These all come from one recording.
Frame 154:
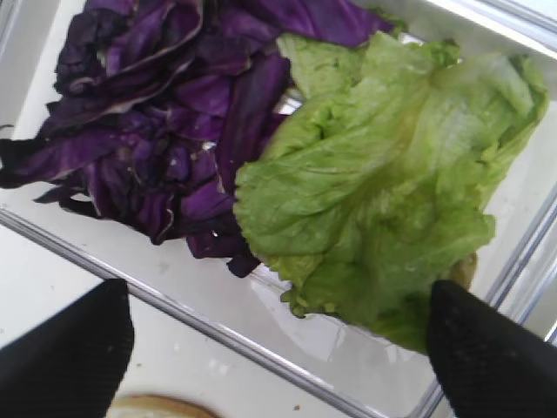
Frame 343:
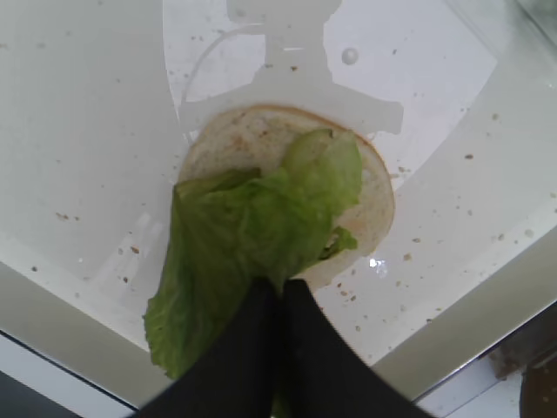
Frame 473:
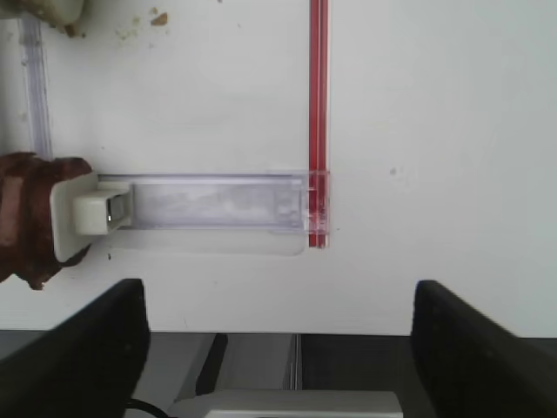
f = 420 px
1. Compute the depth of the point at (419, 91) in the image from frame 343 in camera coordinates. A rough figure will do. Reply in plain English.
163 millimeters or so.
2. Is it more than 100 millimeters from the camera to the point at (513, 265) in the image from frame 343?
yep
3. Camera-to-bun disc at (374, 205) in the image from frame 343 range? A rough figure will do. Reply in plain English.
170 millimeters.
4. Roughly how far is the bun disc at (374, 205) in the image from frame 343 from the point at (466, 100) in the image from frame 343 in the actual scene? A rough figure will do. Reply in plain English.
I'd say 53 millimeters.
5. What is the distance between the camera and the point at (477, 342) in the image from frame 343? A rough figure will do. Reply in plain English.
The camera is 189 millimeters from the point at (477, 342) in the image from frame 343.
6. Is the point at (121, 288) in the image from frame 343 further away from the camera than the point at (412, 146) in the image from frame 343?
yep
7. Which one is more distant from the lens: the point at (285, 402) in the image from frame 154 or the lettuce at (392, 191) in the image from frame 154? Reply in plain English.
The more distant is the point at (285, 402) in the image from frame 154.
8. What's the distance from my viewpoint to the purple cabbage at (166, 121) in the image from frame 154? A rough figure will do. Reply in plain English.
It's 173 millimeters away.
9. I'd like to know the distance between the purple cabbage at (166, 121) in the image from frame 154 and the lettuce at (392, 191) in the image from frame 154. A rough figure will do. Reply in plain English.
94 millimeters
